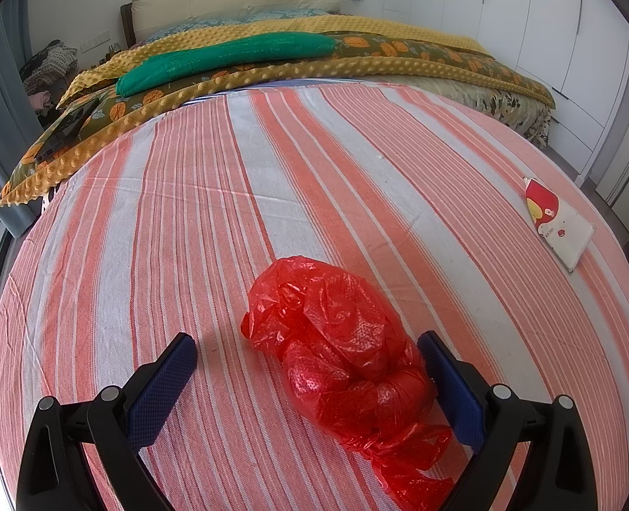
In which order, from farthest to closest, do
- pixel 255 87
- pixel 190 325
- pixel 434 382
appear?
pixel 255 87, pixel 190 325, pixel 434 382

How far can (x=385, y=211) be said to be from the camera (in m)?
0.164

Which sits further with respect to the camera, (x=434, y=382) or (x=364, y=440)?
(x=434, y=382)

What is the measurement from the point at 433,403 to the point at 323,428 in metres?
0.056

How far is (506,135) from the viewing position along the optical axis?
27.8cm

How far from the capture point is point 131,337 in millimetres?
108

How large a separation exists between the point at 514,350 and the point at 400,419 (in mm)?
89

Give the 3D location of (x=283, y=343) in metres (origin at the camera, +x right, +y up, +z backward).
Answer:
(-0.010, -0.030, -0.086)

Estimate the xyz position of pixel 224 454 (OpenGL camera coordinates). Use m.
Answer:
(-0.036, -0.079, -0.081)

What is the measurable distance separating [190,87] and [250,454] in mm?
396

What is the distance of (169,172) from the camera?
188 mm

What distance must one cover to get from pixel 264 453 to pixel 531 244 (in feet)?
0.704

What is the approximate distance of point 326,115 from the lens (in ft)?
0.821

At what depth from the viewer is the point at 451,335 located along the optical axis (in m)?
0.115

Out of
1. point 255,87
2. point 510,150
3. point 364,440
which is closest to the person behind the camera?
point 364,440

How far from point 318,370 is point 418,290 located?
0.077 meters

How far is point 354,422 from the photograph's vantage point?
0.069 meters

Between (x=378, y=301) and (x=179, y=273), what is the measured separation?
104 mm

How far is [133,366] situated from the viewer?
100mm

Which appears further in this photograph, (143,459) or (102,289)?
(102,289)

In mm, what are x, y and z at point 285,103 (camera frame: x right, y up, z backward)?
(-31, 169, -264)

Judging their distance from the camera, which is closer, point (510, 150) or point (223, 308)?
point (223, 308)

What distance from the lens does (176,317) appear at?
0.384 feet
